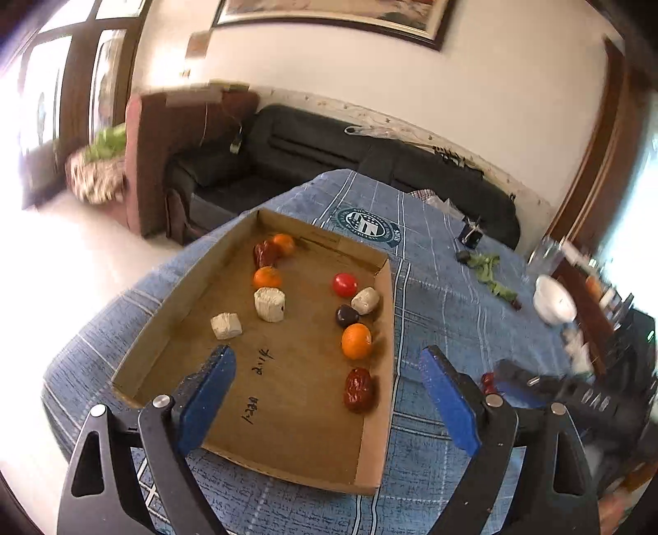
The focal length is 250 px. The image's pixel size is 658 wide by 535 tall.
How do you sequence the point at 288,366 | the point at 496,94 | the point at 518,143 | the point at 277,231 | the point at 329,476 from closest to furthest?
the point at 329,476 < the point at 288,366 < the point at 277,231 < the point at 496,94 < the point at 518,143

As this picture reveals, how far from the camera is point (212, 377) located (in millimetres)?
89

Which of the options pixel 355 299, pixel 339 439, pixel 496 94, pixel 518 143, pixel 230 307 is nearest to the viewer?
pixel 339 439

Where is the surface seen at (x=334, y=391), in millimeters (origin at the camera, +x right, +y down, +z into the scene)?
(6, 105, 215)

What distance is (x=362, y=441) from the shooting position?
184 mm

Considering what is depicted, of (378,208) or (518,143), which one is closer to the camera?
(378,208)

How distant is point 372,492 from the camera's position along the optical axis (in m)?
0.12

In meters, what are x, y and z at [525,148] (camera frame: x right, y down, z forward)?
(1.298, -0.848, 1.121)

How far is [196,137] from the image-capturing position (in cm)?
120.6

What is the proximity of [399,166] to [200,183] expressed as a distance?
1095mm

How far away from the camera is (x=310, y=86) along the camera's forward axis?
54.90 inches

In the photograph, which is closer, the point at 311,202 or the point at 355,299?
the point at 355,299

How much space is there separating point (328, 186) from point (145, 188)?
119.9 centimetres

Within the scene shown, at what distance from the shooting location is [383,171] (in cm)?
131.8

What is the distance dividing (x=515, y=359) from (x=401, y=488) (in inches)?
11.81

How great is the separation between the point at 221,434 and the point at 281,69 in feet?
6.76

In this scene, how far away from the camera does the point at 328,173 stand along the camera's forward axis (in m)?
0.67

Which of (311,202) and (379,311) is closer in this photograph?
(379,311)

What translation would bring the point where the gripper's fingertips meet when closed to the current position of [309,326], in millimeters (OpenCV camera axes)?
(-20, 17, 134)

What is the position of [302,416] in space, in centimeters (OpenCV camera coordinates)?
(-2.2, 11.7, 18.9)

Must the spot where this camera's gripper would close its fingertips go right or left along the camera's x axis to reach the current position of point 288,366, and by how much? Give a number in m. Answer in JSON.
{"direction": "left", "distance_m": 0.037}

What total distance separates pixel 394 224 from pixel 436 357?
48.4cm

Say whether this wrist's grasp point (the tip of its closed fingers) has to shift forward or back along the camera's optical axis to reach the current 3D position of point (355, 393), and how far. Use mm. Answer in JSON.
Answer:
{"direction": "forward", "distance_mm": 70}

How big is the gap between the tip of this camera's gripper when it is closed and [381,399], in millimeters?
109

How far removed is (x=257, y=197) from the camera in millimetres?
1252

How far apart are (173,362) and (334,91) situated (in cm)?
179.4

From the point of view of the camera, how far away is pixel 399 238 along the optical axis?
0.50 m
